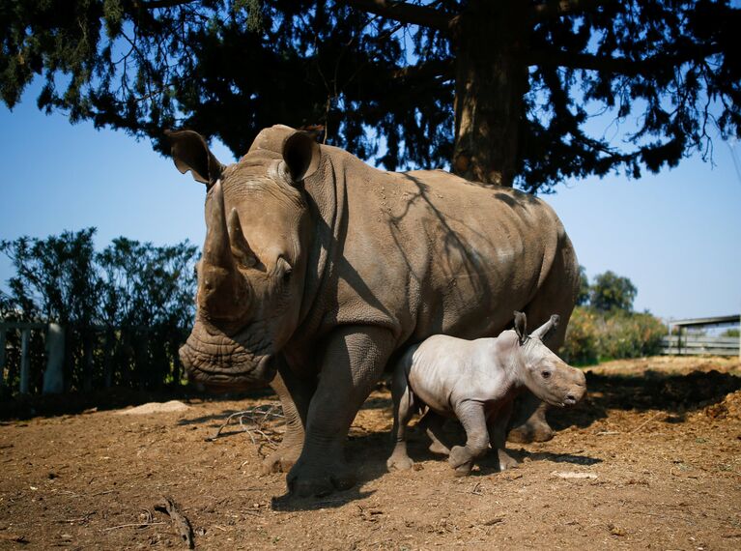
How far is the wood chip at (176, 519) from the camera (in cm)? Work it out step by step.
Edge pixels: (157, 503), (194, 548)
Actual size ≈ 31.3 cm
Size in pixels = √((194 - 157)² + (548 - 503)²) = 58 px
Focal length ≈ 710 px
Depth = focal length × actual size / size in pixels = 710 × 31.3 / 58 = 383.2 cm
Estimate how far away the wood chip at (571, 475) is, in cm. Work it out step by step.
Edge pixels: (550, 474), (598, 476)
Actual size ≈ 31.4 cm
Size in pixels = √((598 - 550)² + (476 - 474)²) = 48 px
Depth = focal length × actual size / size in pixels = 710 × 31.4 / 48 = 464.5 cm
